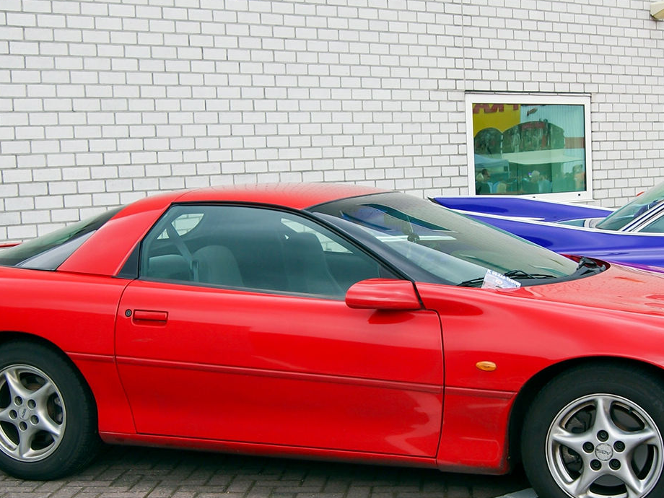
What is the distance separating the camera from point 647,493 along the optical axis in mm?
3353

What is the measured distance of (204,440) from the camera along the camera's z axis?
4.10 m

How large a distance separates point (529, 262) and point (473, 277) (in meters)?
0.55

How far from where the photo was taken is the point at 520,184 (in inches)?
374

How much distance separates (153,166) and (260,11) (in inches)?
65.4

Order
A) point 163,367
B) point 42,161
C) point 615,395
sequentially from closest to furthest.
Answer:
point 615,395 → point 163,367 → point 42,161

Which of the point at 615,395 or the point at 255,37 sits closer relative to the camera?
the point at 615,395

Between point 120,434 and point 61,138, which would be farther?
point 61,138

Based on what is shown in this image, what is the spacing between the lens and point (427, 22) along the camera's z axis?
865cm

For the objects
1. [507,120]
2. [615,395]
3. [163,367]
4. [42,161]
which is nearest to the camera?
[615,395]

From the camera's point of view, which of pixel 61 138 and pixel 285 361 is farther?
pixel 61 138

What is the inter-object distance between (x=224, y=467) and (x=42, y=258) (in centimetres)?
137

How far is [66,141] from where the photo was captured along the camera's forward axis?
7.12m

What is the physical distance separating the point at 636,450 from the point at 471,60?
614 cm

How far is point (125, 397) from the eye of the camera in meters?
4.19

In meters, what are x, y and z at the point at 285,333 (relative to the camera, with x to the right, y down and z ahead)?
(-0.20, 0.36, 3.89)

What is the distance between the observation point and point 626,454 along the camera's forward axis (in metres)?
3.38

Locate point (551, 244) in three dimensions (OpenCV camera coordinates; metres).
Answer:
(1.49, -0.03, 6.04)

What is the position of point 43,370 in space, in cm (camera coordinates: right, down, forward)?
(-134, 56, 430)

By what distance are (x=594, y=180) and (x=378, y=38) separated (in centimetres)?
316

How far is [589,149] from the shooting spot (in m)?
9.82

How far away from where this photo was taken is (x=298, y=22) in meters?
7.97

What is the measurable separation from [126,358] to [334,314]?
101 cm
